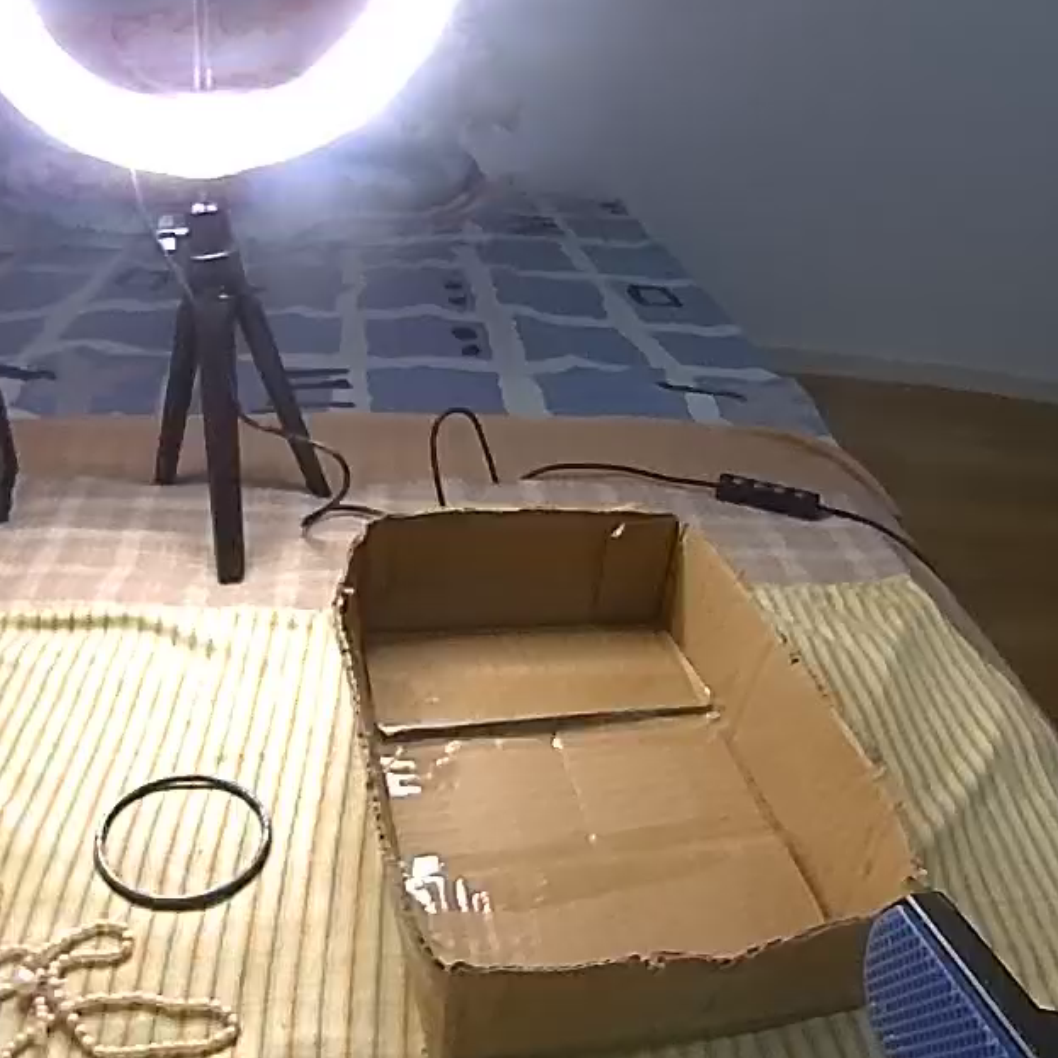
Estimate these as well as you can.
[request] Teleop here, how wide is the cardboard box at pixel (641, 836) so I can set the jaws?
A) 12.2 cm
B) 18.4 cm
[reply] B
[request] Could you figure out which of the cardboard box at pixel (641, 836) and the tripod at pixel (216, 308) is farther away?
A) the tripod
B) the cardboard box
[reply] A
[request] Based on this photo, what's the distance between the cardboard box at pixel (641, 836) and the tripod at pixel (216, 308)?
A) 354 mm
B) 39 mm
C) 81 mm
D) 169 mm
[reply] A
